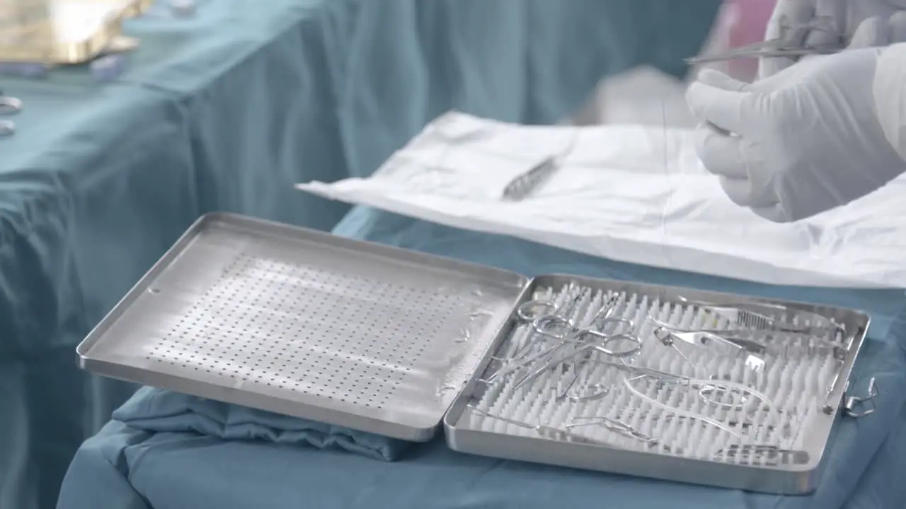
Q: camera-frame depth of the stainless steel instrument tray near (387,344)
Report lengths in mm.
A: 1192 mm.
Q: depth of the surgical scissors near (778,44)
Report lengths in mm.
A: 1279 mm.
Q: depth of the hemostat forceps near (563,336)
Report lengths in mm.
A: 1181 mm.
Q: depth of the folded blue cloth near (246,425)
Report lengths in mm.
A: 1128 mm.
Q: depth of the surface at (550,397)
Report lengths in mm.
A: 1128 mm.
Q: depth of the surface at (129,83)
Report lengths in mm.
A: 1524 mm.
